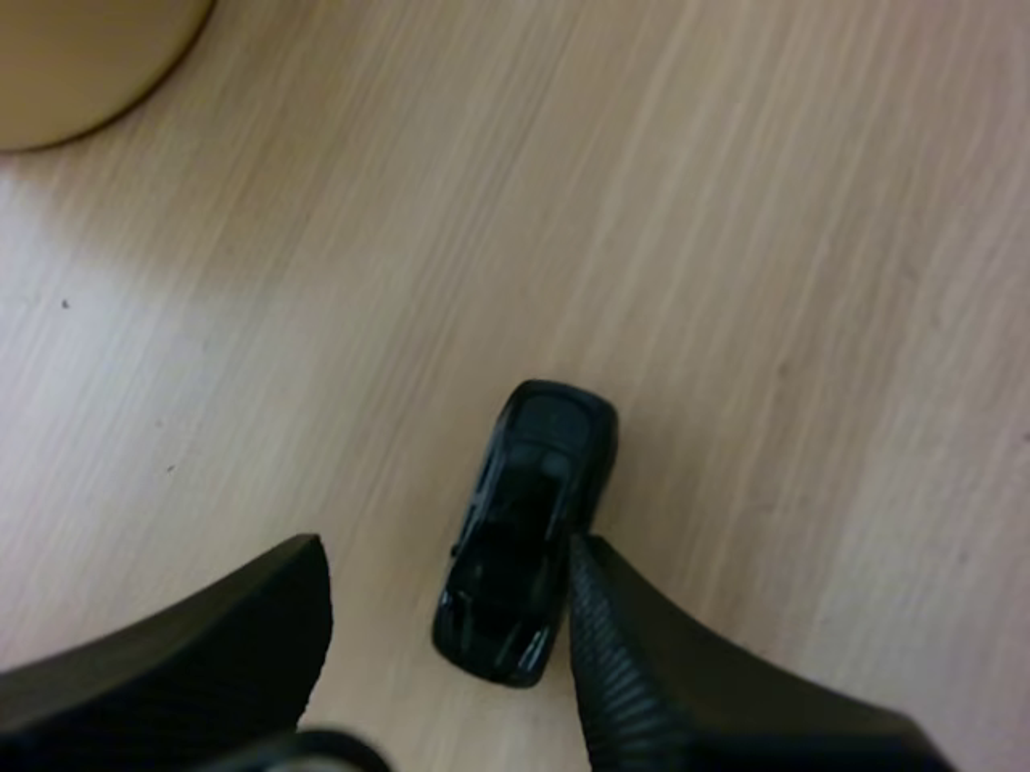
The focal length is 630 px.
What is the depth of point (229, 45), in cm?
19.2
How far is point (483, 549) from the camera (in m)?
0.134
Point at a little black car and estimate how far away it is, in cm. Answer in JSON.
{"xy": [525, 541], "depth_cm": 13.3}
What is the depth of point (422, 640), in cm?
15.2
